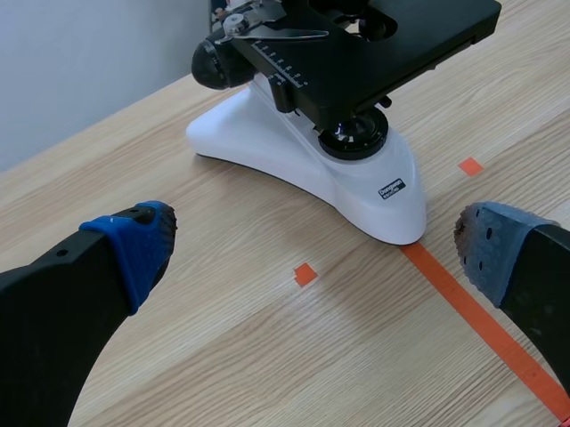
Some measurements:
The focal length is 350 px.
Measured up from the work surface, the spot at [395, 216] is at 4.2 cm.
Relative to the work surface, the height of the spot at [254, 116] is 6.0 cm.
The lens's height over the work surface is 31.8 cm.
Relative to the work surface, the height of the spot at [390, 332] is 0.0 cm.
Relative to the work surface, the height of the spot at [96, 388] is 0.0 cm.
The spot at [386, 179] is 5.9 cm above the work surface.
